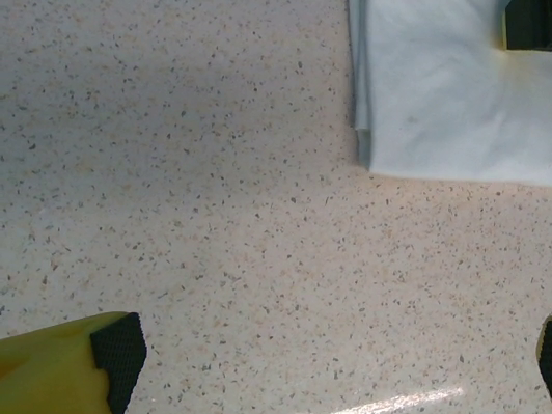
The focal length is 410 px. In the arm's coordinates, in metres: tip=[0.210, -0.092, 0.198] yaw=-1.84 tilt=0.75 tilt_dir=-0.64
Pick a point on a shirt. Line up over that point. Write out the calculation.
Shirt: pixel (489, 114)
Going straight down, the gripper lands at: (248, 295)
Error right in the picture ≈ 0.194 m
Error up in the picture ≈ 0.148 m
Picture right, in the arm's axes = (cos(yaw), sin(yaw)) = (cos(-1.84), sin(-1.84)) = (-0.266, -0.964)
Picture up, in the arm's axes = (-sin(yaw), cos(yaw)) = (0.964, -0.266)
Move = error right * picture right + error up * picture up = 0.194 * (-0.266, -0.964) + 0.148 * (0.964, -0.266) = (0.091, -0.226) m
Target = tip + move = (0.210, -0.092) + (0.091, -0.226) = (0.301, -0.318) m
Distance to move = sqrt(0.091^2 + (-0.226)^2) = 0.244 m
Lined up to begin with (within 0.02 m)? 0.244 >= 0.02, so no
